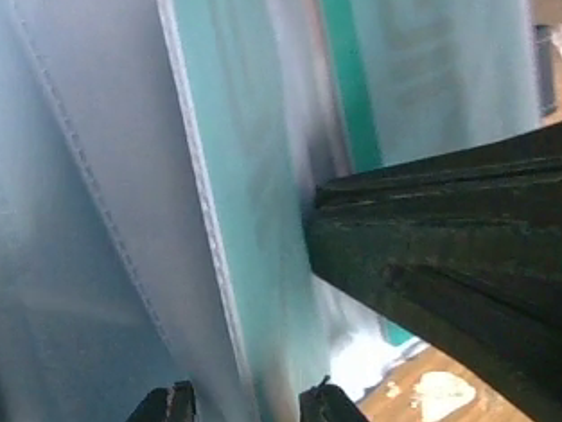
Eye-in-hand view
<question>If I'm looking through this camera, how far away is the spot at pixel <250, 207>?
(a) 2.5 centimetres
(b) 10.6 centimetres
(c) 21.7 centimetres
(d) 5.2 centimetres</question>
<answer>b</answer>
<question>How far into the scene is the spot at pixel <521, 33>, counting from the camera?
(a) 47.8 centimetres
(b) 16.3 centimetres
(c) 27.9 centimetres
(d) 9.5 centimetres</question>
<answer>b</answer>
<question>How far does the camera sit from the spot at pixel <42, 65>?
(a) 9.2 centimetres
(b) 14.3 centimetres</question>
<answer>a</answer>
<question>please estimate depth for the spot at pixel <87, 309>
(a) 10.1 centimetres
(b) 18.4 centimetres</question>
<answer>a</answer>
<question>How far does the spot at pixel <322, 85> lie from the point of view of this shot?
(a) 12.8 centimetres
(b) 6.8 centimetres
(c) 24.2 centimetres
(d) 45.6 centimetres</question>
<answer>a</answer>
<question>Say the depth of the spot at pixel <131, 298>.
(a) 22.2 centimetres
(b) 10.5 centimetres</question>
<answer>b</answer>
<question>is the camera less than 30 centimetres away from the spot at pixel <390, 148>
(a) Yes
(b) No</question>
<answer>a</answer>
